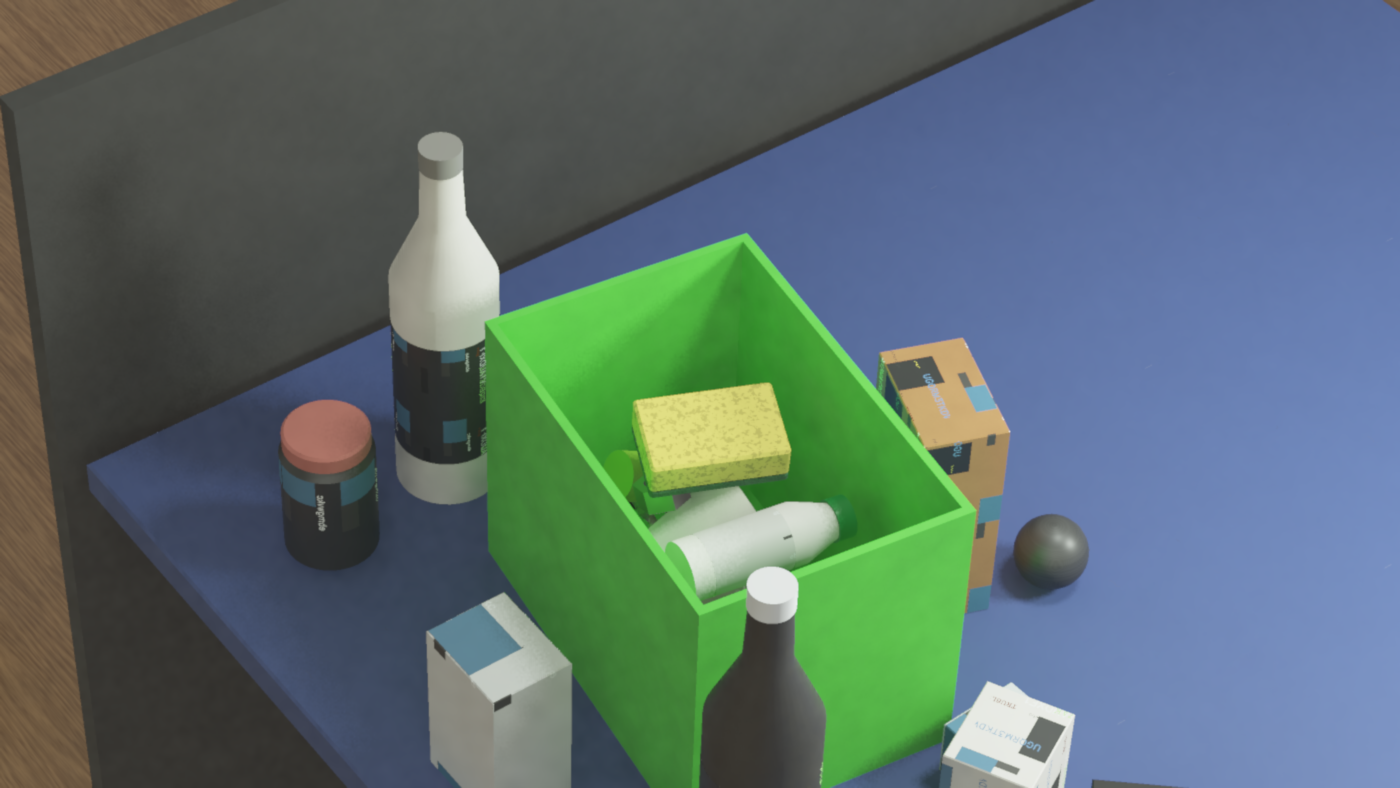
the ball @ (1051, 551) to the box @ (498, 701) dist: 0.44 m
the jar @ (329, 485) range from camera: 2.45 m
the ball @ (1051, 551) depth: 2.49 m
